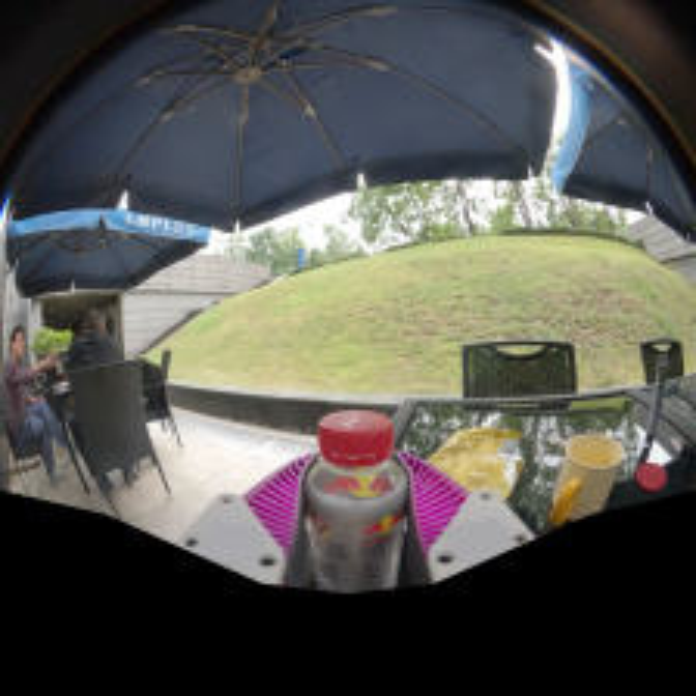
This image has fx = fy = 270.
Operator: Tell me the distance between pixel 377,327 and pixel 576,309. In meters, please.
Robot: ~2.98 m
Operator: Work out which of pixel 377,327 and pixel 327,380 is closer to the camera.
Robot: Pixel 327,380
Operator: Under 7 m from the camera, pixel 576,309? Write 1 for yes and 0 for no.
Robot: 1
Operator: Give the depth of pixel 455,371 relative to the camera. In meters, please.
Robot: ~2.75 m
Operator: What's the distance between pixel 461,452 and pixel 455,371 (meters)?
Robot: ~2.54 m
Operator: How far is pixel 200,234 to pixel 191,203 (meters)?
Robot: ~0.45 m
Operator: quick check: pixel 461,452 or pixel 200,234 closer to cam?
Robot: Pixel 461,452
